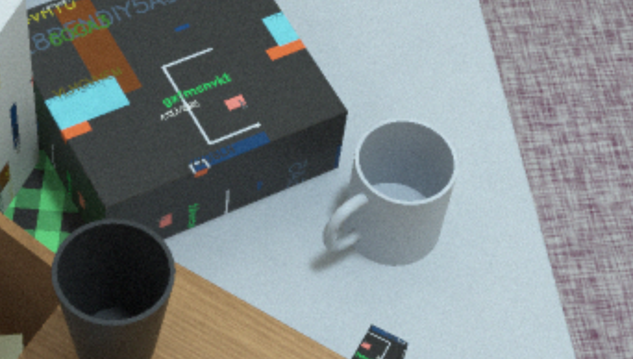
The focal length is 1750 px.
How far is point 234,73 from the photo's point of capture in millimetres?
1387

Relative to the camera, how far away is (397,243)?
1.370 m

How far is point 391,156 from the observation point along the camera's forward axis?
140.5 cm

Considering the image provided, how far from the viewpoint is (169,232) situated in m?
1.386

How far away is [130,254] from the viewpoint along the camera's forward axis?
101.5 centimetres

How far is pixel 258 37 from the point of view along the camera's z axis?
4.622ft
